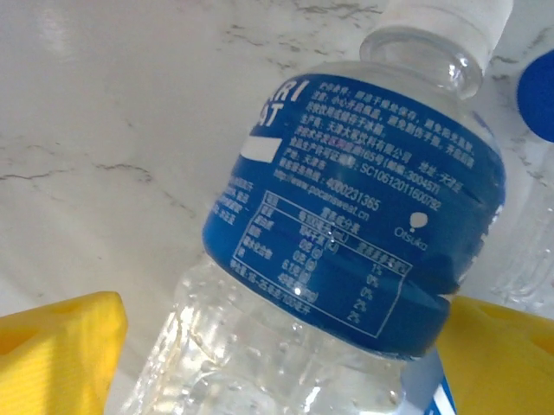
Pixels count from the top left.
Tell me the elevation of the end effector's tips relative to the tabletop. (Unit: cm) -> ~2.7 cm.
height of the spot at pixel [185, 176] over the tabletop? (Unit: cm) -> ~0.0 cm.
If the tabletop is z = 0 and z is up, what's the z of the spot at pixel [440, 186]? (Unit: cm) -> ~6.0 cm.
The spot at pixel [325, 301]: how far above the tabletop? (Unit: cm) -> ~6.0 cm.
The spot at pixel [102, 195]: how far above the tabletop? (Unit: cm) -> ~0.0 cm.
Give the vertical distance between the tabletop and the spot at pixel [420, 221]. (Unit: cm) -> ~6.0 cm.
